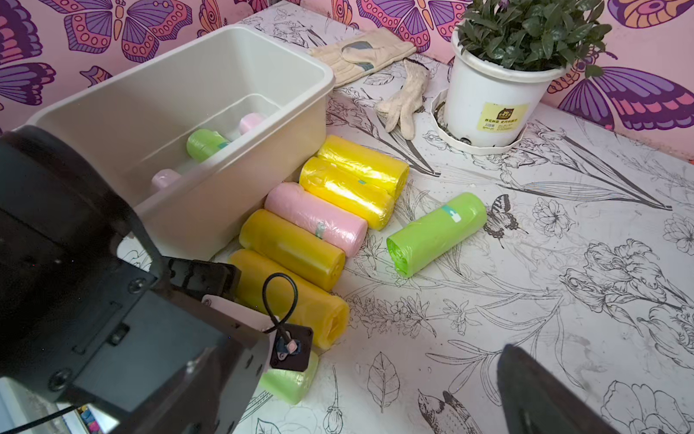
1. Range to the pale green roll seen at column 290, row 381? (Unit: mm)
285
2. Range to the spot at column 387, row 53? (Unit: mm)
619
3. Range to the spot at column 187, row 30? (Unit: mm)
725
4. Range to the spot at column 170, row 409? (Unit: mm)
77
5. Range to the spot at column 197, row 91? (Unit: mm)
435
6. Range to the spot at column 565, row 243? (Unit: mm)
385
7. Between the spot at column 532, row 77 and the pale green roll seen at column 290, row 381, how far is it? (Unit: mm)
426
